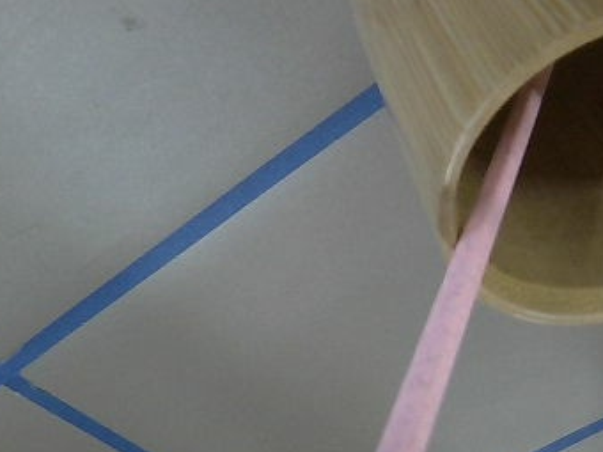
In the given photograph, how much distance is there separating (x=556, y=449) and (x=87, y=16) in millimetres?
335

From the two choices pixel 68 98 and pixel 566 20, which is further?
pixel 68 98

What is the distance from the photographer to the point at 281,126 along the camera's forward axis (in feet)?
1.000

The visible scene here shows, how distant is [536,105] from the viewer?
0.210 m

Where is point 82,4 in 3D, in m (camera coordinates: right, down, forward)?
(-0.070, -0.071, 0.268)

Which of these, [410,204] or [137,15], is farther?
[410,204]

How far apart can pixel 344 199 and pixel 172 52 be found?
9.0 cm

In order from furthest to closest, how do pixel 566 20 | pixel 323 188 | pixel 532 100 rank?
pixel 323 188, pixel 532 100, pixel 566 20

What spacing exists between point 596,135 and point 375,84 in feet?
0.286

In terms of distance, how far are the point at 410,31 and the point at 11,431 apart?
0.293 m

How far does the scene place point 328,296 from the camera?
0.360m

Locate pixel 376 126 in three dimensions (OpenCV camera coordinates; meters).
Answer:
(0.028, -0.037, 0.310)

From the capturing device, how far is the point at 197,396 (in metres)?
0.390

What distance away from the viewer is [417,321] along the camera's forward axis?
37.6 centimetres

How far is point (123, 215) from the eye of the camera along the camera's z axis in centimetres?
32.1

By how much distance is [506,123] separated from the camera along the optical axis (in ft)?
0.691

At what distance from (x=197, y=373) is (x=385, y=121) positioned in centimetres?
15.2

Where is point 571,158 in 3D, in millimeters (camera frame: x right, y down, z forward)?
(77, -19, 238)

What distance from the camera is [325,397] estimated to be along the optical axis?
1.318ft

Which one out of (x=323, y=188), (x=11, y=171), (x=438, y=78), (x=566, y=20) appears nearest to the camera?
(x=566, y=20)

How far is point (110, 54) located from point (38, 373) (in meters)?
0.162

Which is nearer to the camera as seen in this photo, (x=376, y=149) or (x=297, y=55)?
(x=297, y=55)

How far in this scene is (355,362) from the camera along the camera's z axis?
389 mm
